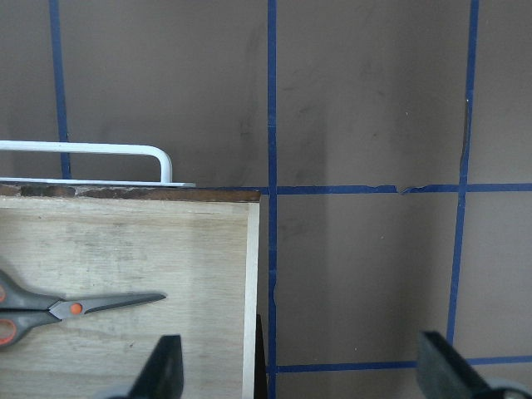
How much higher or lower than the tool line is the handle at (6, 145), as seen by the wrist camera?
[a] down 0.089 m
[b] up 0.089 m
=> b
how far do I still have to push forward to be even with the scissors at (25, 309)
[a] 0.181 m
[b] 0.097 m
[c] 0.052 m
=> a
What's the distance from my viewpoint to the handle at (6, 145)?
[a] 0.162 m
[b] 0.313 m
=> b
Does the scissors at (25, 309) lie on the left-hand or right-hand side of the gripper?
[a] left
[b] right
=> a
Is the handle at (6, 145) to the gripper's left or to its right?
[a] right
[b] left
=> b
